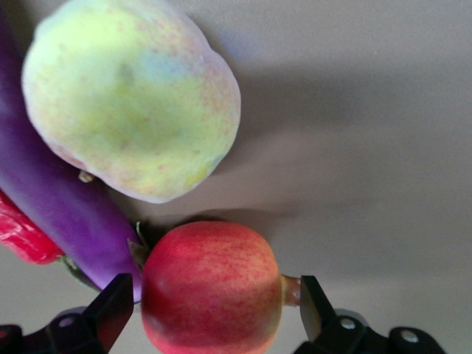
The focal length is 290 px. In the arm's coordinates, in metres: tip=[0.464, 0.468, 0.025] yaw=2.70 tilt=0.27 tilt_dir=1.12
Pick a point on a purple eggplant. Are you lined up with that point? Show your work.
Purple eggplant: pixel (74, 212)
Spot straight below the gripper: (219, 282)
Offset right in the picture ≈ -0.071 m
Offset up in the picture ≈ 0.049 m
Picture right, in the arm's axes = (cos(yaw), sin(yaw)) = (cos(2.70), sin(2.70)) = (-0.904, 0.427)
Picture up, in the arm's axes = (-sin(yaw), cos(yaw)) = (-0.427, -0.904)
Move = offset right × picture right + offset up × picture up = -0.071 × (-0.904, 0.427) + 0.049 × (-0.427, -0.904) = (0.043, -0.075) m
Goal = tip + move = (0.464, 0.468) + (0.043, -0.075) = (0.507, 0.393) m
Length of the move = √(0.043² + (-0.075)²) = 0.086 m
Lined up (within 0.02 m)? 0.086 ≥ 0.02, so no
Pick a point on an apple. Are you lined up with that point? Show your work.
Apple: pixel (131, 97)
Spot straight below the gripper: (219, 282)
Offset right in the picture ≈ -0.020 m
Offset up in the picture ≈ 0.108 m
Picture right, in the arm's axes = (cos(yaw), sin(yaw)) = (cos(2.70), sin(2.70)) = (-0.904, 0.427)
Picture up, in the arm's axes = (-sin(yaw), cos(yaw)) = (-0.427, -0.904)
Move = offset right × picture right + offset up × picture up = -0.020 × (-0.904, 0.427) + 0.108 × (-0.427, -0.904) = (-0.028, -0.106) m
Goal = tip + move = (0.464, 0.468) + (-0.028, -0.106) = (0.436, 0.362) m
Length of the move = √((-0.028)² + (-0.106)²) = 0.110 m
Lined up (within 0.02 m)? 0.110 ≥ 0.02, so no
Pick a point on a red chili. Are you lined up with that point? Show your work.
Red chili: pixel (20, 235)
Spot straight below the gripper: (219, 282)
Offset right in the picture ≈ -0.108 m
Offset up in the picture ≈ 0.031 m
Picture right, in the arm's axes = (cos(yaw), sin(yaw)) = (cos(2.70), sin(2.70)) = (-0.904, 0.427)
Picture up, in the arm's axes = (-sin(yaw), cos(yaw)) = (-0.427, -0.904)
Move = offset right × picture right + offset up × picture up = -0.108 × (-0.904, 0.427) + 0.031 × (-0.427, -0.904) = (0.084, -0.074) m
Goal = tip + move = (0.464, 0.468) + (0.084, -0.074) = (0.548, 0.394) m
Length of the move = √(0.084² + (-0.074)²) = 0.112 m
Lined up (within 0.02 m)? 0.112 ≥ 0.02, so no
